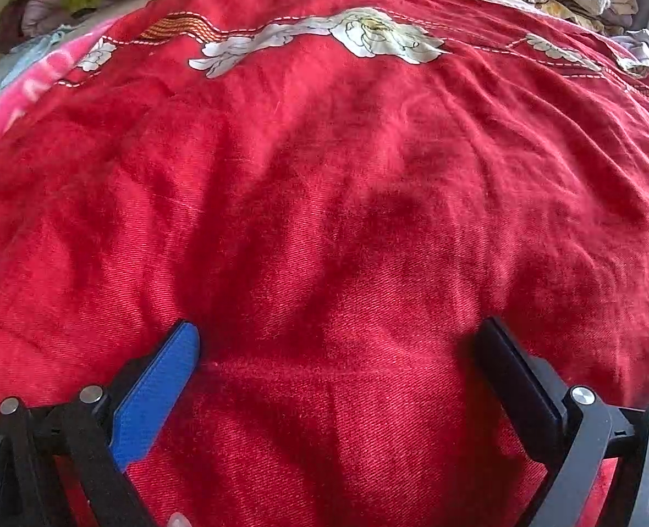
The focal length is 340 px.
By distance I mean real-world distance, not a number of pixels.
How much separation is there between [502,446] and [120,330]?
0.126 meters

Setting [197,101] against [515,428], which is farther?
[197,101]

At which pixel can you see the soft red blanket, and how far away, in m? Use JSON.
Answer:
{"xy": [334, 191], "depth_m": 0.126}

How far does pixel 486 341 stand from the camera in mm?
92

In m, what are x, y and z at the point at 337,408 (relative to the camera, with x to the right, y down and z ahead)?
(0.003, 0.039, 0.086)

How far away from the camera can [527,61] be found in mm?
210

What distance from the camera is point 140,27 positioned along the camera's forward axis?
0.873 feet

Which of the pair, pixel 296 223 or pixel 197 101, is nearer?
pixel 296 223

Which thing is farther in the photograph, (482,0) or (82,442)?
(482,0)

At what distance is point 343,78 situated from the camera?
178mm

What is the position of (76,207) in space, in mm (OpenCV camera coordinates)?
(-110, -22, 119)

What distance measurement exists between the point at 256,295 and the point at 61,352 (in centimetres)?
7.7

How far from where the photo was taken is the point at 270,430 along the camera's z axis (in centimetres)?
8.6

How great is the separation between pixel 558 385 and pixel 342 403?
0.190ft

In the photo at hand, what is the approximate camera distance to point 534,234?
113 millimetres

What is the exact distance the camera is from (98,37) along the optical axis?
283 mm

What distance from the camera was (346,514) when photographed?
72mm

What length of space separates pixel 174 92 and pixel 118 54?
158 millimetres
